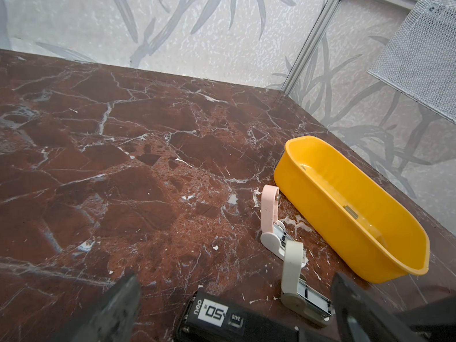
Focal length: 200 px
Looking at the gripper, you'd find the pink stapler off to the right in this shot.
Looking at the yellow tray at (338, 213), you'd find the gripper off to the left in this shot.
